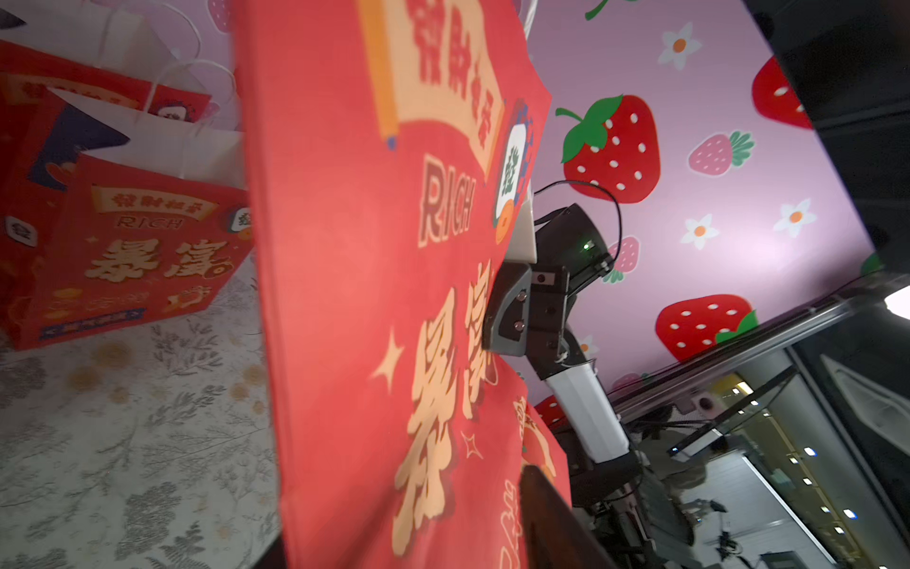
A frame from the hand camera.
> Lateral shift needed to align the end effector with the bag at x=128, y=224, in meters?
Looks like 0.319 m left.
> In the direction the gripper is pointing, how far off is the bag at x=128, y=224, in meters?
The bag at x=128, y=224: 0.255 m.
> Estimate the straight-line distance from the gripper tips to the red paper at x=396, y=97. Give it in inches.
The gap is 3.6 in.
